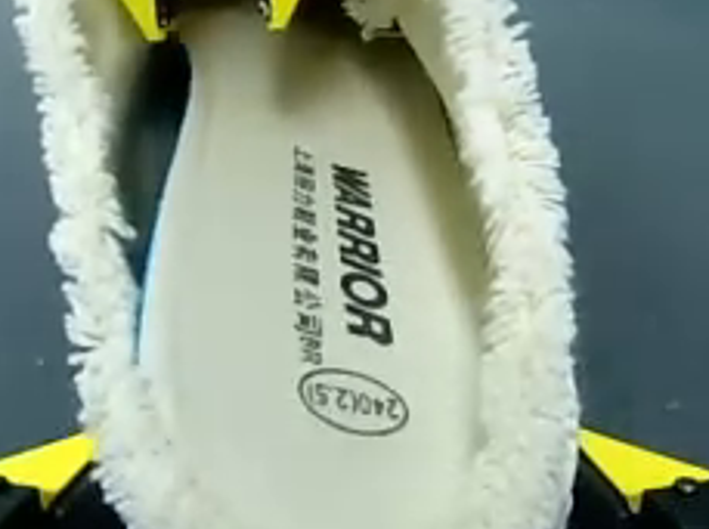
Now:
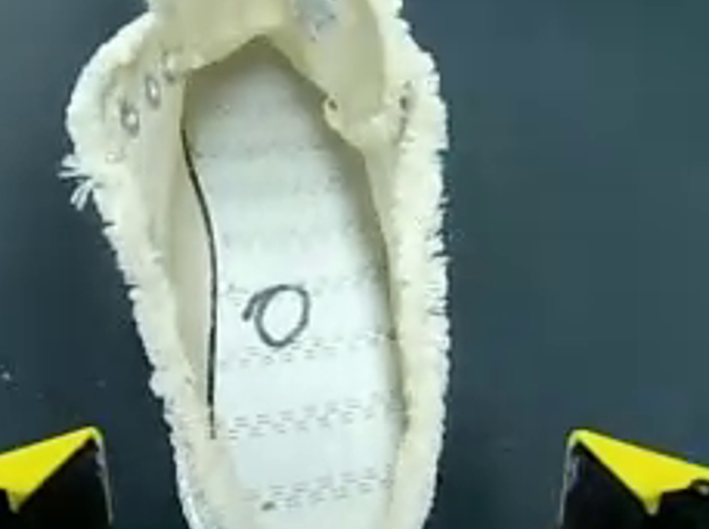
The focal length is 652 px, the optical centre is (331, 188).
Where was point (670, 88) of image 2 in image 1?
out of view
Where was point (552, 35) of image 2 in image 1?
[608, 9]
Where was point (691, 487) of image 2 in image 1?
on the gripper
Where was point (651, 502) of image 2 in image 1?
on the gripper
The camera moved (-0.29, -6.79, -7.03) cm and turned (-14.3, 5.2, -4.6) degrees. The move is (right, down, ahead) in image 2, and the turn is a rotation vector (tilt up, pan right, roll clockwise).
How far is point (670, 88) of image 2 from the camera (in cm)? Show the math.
Match in image 1: out of view, so can't triangulate
Depth: about 34.1 cm
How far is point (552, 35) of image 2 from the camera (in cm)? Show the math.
Match in image 1: (608, 9)
Lens distortion: too large to triangulate
Depth: about 36.0 cm
